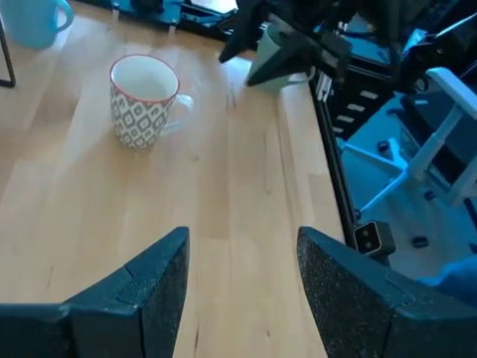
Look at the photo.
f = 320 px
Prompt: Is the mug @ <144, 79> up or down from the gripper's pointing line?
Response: Up

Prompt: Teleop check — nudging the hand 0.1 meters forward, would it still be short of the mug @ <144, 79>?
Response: Yes

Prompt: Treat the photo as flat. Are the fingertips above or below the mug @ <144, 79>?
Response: Below

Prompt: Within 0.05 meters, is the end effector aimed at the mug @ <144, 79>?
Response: No

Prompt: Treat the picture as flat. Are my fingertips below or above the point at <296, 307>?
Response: Above

